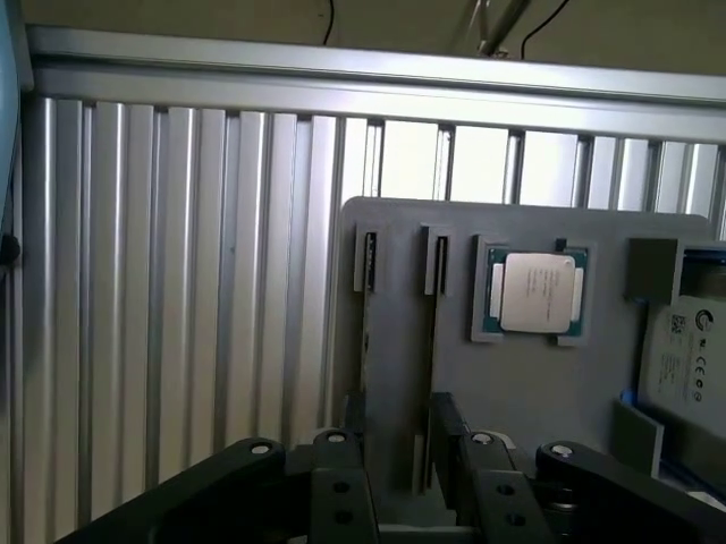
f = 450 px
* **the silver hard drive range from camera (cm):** 21.3
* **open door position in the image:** not in view
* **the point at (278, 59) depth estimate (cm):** 24.5
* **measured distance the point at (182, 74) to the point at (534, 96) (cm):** 19.9
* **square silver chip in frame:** yes
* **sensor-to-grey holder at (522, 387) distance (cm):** 25.3
